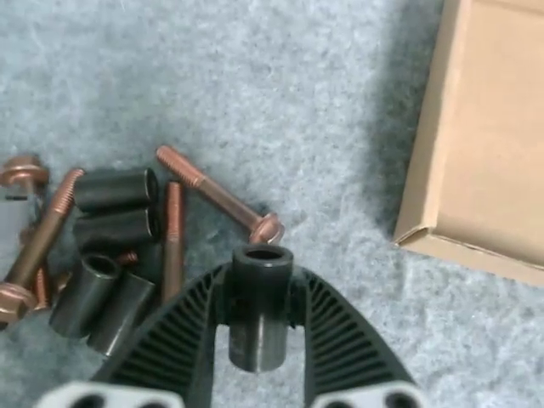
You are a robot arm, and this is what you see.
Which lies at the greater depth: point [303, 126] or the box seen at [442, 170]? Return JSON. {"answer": "point [303, 126]"}
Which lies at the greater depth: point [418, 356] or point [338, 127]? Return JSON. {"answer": "point [338, 127]"}
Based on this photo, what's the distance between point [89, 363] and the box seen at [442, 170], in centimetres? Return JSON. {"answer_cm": 16.9}
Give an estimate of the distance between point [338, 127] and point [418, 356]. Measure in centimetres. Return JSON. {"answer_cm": 11.3}
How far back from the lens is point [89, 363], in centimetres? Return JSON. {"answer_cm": 16.9}
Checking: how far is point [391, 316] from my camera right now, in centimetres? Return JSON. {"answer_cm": 17.2}
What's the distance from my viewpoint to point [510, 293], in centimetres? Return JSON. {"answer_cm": 17.5}
